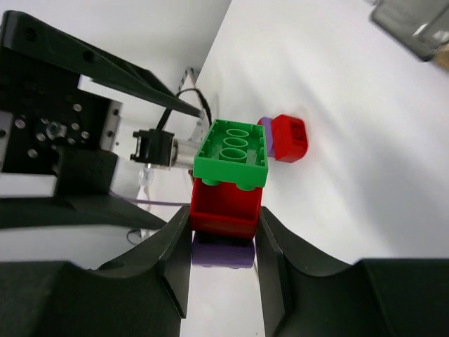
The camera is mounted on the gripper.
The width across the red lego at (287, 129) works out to 4.6cm.
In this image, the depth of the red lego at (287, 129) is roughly 37.9cm.
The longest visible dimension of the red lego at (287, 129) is 6.5cm.
